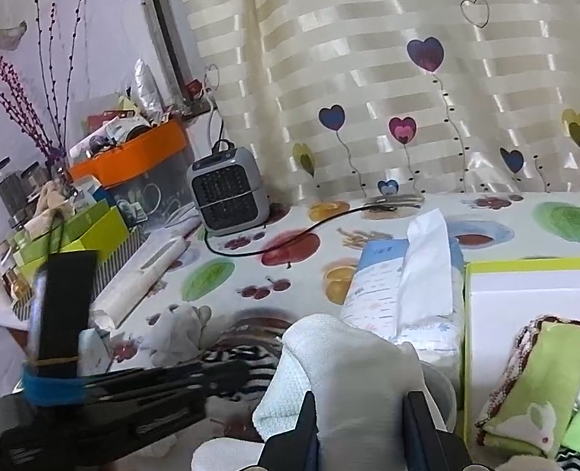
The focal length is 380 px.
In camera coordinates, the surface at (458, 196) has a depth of 0.505 meters.
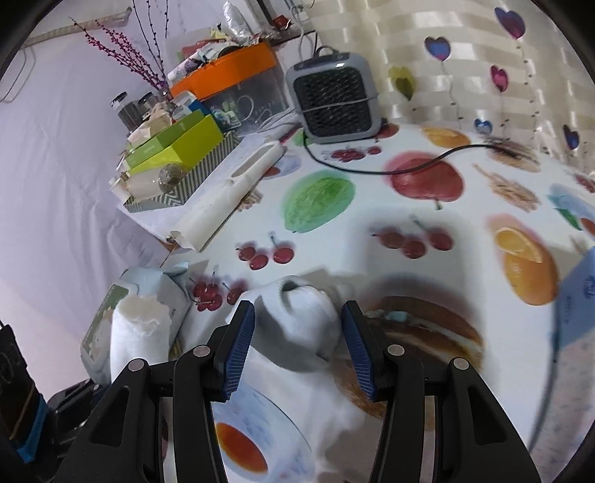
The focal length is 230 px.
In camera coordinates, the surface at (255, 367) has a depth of 0.149 meters.
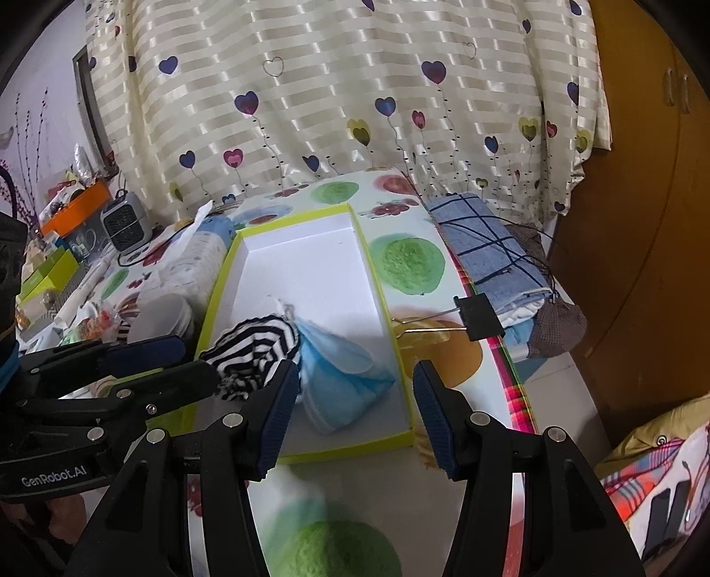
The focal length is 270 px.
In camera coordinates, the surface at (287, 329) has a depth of 0.188 meters.
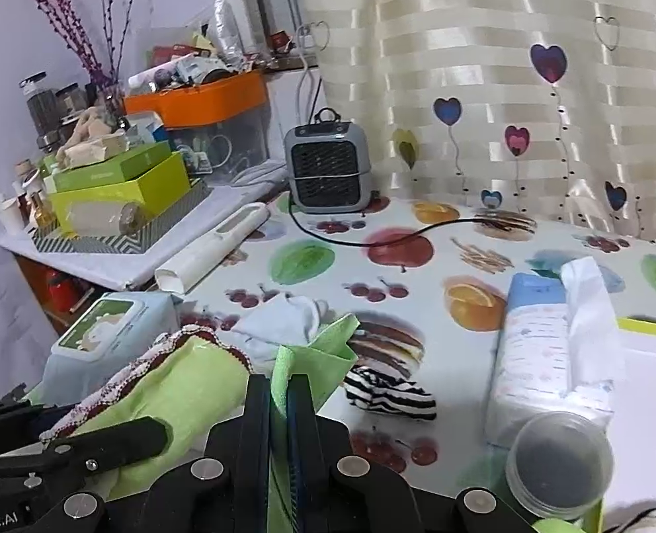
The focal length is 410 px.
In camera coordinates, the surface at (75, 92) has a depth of 0.955 meters.
